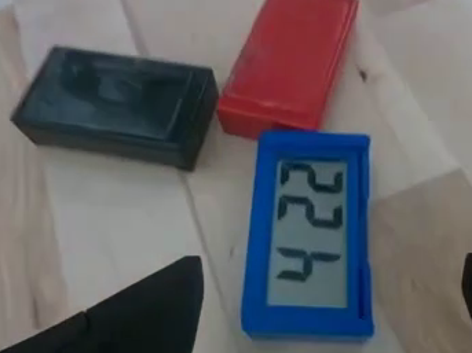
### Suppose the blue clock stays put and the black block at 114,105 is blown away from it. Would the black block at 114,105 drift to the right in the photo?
no

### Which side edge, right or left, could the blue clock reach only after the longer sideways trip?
left

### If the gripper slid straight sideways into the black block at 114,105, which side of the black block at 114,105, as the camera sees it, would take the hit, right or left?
right

